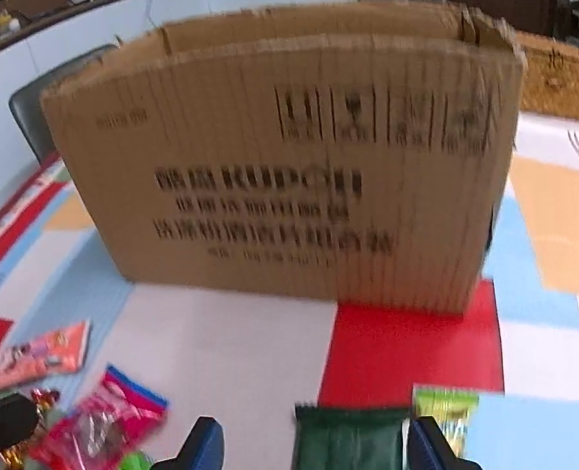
In camera coordinates, the spot at pixel (168,37) has a depth of 28.5 cm.
From where the picture was taken, the spot at pixel (541,196) is about 29.8 cm away.
As the crow flies, the spot at pixel (17,119) to the spot at pixel (519,16) is 242.7 cm.
From the camera's viewpoint, the farther of the spot at pixel (195,157) and the spot at pixel (46,170) is the spot at pixel (46,170).
